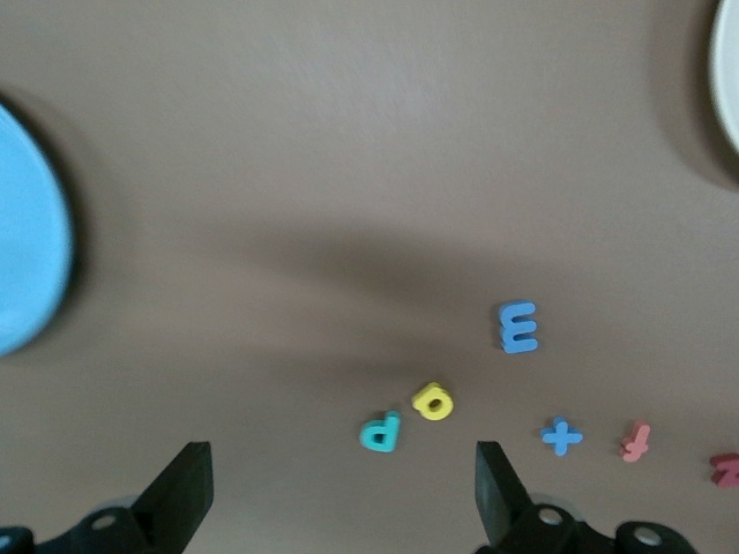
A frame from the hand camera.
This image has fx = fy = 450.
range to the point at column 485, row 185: 30 centimetres
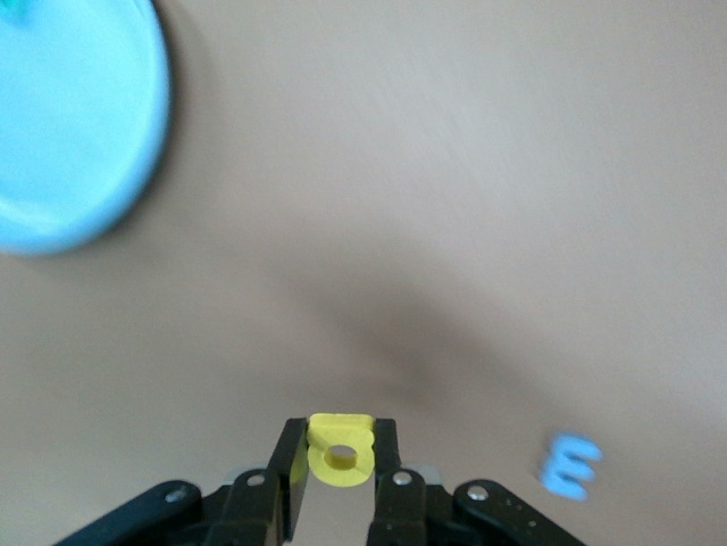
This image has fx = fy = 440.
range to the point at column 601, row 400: 26 centimetres
